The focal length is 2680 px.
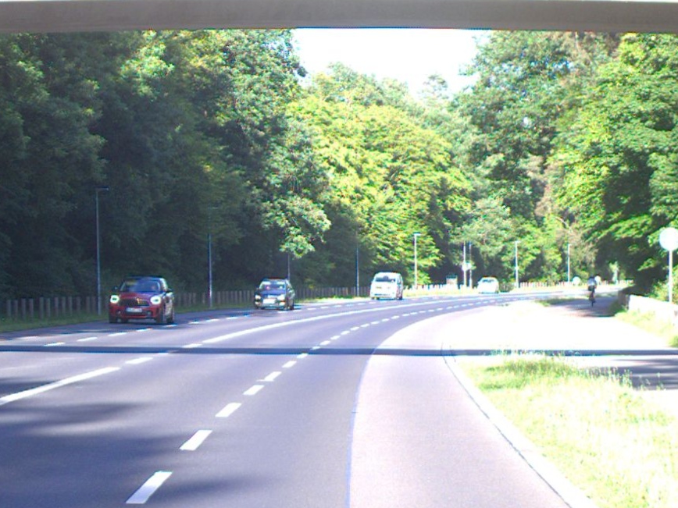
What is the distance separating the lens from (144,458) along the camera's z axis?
22710 mm

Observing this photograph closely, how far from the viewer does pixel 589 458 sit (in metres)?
22.9

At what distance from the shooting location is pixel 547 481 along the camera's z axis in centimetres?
2084

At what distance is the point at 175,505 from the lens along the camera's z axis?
18.1 m

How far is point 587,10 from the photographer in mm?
39836

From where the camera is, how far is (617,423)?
27451mm

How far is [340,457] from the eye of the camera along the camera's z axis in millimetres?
23023
